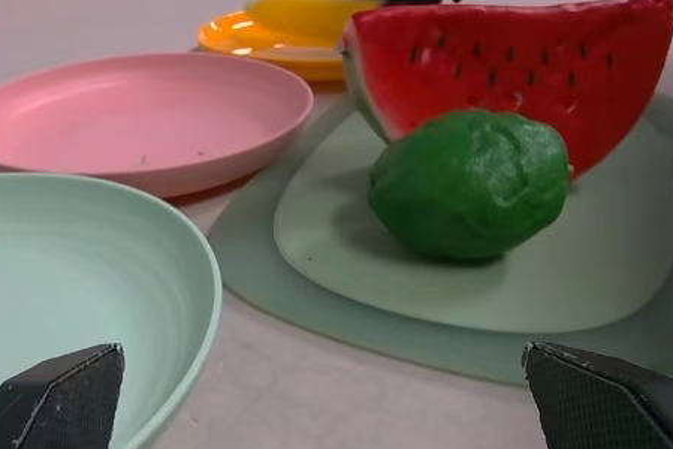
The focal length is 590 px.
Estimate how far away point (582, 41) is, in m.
0.240
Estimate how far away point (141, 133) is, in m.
0.336
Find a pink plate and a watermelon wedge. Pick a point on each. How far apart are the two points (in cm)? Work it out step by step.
Pink plate: pixel (175, 123), depth ≈ 34.8 cm
Watermelon wedge: pixel (575, 66), depth ≈ 24.3 cm
Gap in the image plane ≈ 18.4 cm
Depth gap = 34.8 − 24.3 = 10.5 cm
Total distance = √(gap in the image plane² + depth gap²) = √(18.4² + 10.5²) = 21.2 cm
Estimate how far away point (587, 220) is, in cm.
24.6
